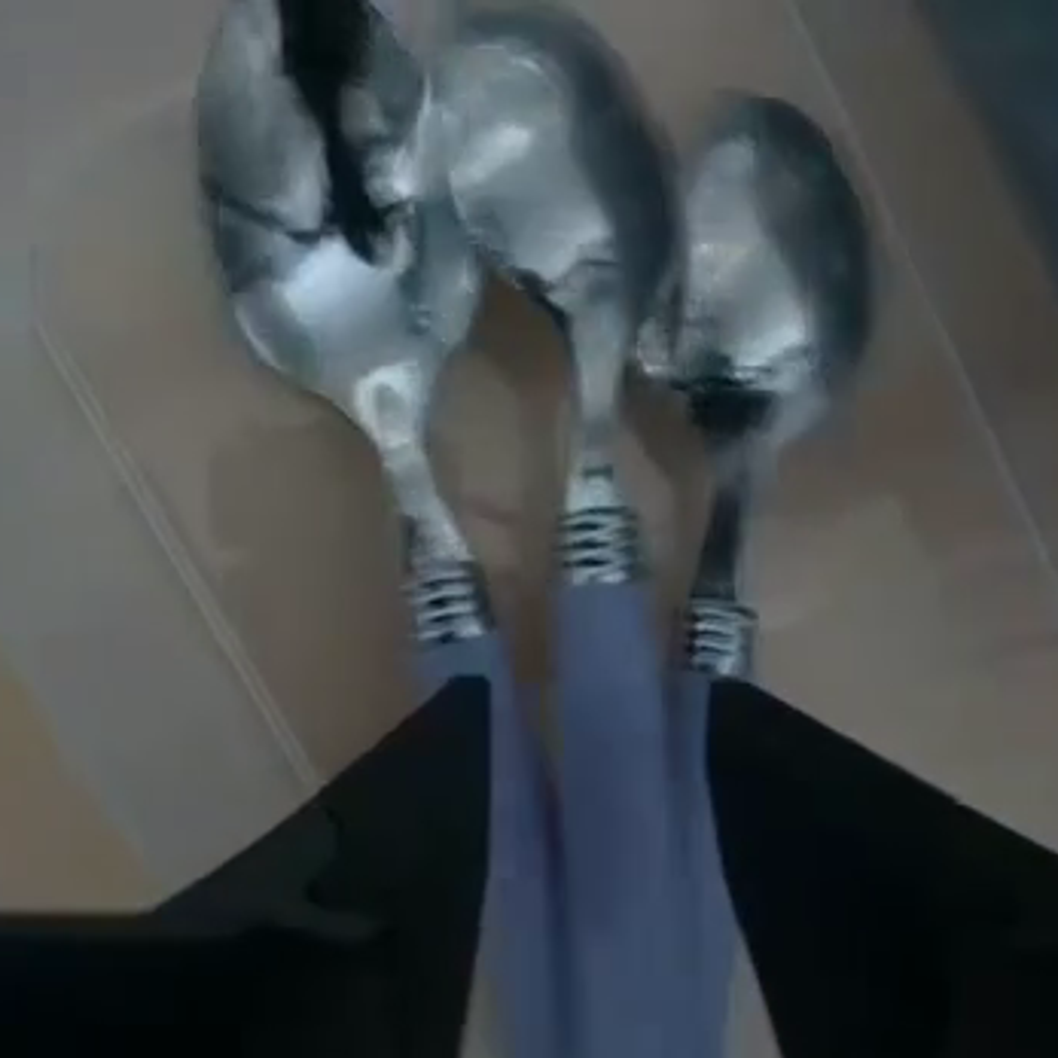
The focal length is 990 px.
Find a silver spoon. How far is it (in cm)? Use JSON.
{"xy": [349, 269], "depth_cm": 11.4}
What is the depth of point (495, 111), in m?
0.115
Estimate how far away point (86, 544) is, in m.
0.131
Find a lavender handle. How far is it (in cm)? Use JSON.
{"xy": [525, 873], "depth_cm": 12.4}
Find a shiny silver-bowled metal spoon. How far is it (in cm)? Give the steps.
Location: (769, 339)
Opposite edges: (695, 669), (802, 118)
Size in pixels = sqrt((802 - 695)^2 + (669 - 118)^2) = 561 px
Real size: about 7.7 cm
Depth = focal length * real size / size in pixels = 990 * 7.7 / 561 = 13.6 cm
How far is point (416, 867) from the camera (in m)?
0.065
